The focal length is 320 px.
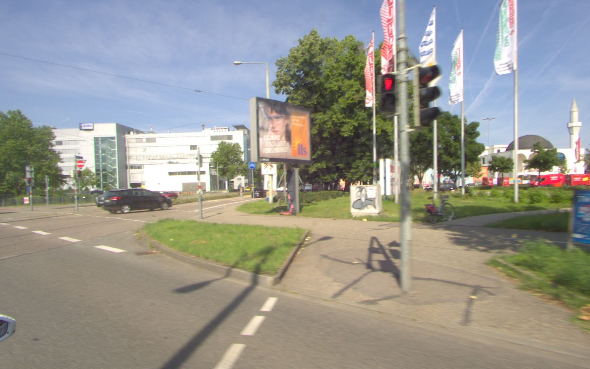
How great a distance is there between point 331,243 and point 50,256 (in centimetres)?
688

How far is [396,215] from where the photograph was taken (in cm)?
1375

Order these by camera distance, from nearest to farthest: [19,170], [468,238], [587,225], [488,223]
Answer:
1. [587,225]
2. [468,238]
3. [488,223]
4. [19,170]

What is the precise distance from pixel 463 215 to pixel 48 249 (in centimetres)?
1422

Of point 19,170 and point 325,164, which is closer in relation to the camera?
point 325,164

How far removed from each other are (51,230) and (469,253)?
581 inches

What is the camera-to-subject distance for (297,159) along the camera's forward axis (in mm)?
16642

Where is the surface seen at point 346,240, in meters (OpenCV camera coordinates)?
(1.41, 1.47, 8.83)

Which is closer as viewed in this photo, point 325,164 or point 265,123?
point 265,123

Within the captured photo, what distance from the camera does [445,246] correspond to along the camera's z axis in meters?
7.70

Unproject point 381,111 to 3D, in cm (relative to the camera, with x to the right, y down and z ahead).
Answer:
(128, -103, 479)

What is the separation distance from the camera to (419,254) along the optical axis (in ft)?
22.8

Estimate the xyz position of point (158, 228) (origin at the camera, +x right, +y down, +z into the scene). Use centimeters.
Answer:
(-468, 145, 1126)

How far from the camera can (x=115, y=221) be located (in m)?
16.0

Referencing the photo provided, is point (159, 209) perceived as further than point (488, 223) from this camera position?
Yes

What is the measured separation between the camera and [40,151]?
57.1m

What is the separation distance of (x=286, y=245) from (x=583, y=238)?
541 centimetres

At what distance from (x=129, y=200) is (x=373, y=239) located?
18.2 meters

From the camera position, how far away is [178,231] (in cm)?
1033

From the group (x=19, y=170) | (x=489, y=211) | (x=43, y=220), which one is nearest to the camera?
(x=489, y=211)

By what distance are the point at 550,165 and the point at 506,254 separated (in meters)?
47.3

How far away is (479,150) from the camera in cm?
3082

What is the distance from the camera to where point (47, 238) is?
10900 millimetres
